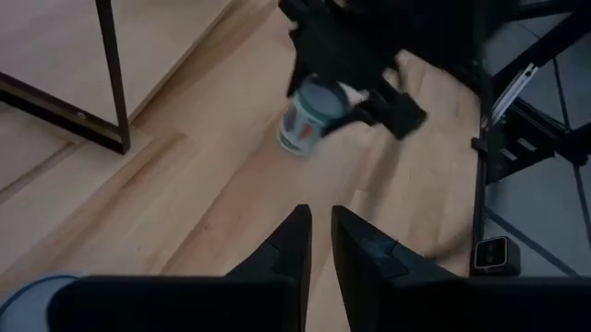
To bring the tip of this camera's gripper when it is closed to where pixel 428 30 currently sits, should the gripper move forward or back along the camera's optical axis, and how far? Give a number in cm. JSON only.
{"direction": "forward", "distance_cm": 6.9}

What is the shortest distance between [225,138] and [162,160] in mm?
79

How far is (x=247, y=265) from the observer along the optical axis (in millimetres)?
63

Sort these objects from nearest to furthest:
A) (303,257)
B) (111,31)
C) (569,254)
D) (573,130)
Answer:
(303,257)
(111,31)
(573,130)
(569,254)

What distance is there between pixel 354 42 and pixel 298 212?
0.623 ft

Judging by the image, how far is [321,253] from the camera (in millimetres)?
349

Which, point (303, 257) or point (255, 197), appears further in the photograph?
point (255, 197)

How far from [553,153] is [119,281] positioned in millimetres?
922

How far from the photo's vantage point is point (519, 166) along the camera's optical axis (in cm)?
75.1

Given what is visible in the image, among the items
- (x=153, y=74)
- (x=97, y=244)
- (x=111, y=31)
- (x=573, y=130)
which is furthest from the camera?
(x=573, y=130)

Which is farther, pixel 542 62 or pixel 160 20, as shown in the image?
pixel 542 62

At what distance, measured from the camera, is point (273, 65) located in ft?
1.516

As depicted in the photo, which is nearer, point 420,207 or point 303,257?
point 303,257

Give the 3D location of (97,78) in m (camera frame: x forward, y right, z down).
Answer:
(0.283, -0.191, -0.086)

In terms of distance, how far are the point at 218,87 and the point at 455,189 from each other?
417 millimetres

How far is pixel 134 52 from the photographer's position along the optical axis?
1.034 feet

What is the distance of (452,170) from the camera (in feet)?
1.739

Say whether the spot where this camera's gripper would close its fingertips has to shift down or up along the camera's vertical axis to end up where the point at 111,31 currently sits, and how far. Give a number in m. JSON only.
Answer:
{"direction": "up", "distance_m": 0.106}

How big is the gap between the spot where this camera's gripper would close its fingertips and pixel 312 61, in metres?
0.188

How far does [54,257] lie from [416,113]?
13.53 inches

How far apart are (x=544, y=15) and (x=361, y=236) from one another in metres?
0.633

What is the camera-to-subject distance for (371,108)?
293 mm

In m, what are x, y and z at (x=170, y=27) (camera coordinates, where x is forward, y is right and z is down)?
(0.353, -0.151, -0.169)

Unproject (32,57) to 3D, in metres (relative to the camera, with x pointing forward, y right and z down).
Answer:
(0.266, -0.238, -0.100)

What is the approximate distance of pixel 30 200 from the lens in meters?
0.255

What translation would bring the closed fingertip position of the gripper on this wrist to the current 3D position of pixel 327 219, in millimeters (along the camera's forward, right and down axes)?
(263, 27, 45)

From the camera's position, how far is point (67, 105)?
0.861ft
